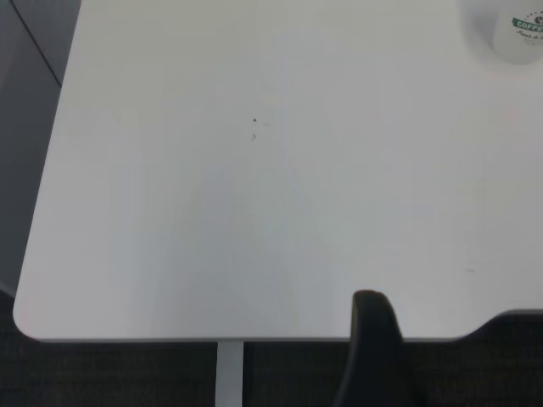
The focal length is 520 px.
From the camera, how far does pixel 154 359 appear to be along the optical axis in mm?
1313

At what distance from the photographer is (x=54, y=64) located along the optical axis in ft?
3.659

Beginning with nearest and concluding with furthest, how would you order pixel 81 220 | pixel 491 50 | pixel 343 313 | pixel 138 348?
pixel 343 313
pixel 81 220
pixel 491 50
pixel 138 348

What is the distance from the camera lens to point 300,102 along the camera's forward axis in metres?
0.571

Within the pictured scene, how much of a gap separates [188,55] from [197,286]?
280 millimetres

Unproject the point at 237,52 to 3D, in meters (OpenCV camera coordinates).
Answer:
(-0.047, -0.183, 0.605)

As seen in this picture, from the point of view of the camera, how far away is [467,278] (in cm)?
47.7

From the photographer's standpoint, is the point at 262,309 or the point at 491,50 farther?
the point at 491,50

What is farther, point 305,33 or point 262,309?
point 305,33

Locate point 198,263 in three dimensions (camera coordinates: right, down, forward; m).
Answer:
(-0.075, 0.051, 0.494)

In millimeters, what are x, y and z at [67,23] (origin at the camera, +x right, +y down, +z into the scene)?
(-408, -364, 1022)

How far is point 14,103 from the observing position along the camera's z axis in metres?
0.953

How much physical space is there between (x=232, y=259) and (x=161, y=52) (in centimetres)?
27.5

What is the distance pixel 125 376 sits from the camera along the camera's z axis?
1.300 meters

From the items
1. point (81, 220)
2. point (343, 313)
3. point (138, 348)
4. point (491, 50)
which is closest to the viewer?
point (343, 313)

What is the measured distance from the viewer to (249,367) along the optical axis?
4.231 feet

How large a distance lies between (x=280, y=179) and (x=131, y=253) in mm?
164

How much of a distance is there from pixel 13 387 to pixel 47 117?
699 mm

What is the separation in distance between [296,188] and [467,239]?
170mm

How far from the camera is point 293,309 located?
18.52 inches

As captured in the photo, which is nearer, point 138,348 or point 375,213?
point 375,213

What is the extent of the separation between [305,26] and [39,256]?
15.25 inches

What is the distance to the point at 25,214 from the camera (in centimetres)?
97.8
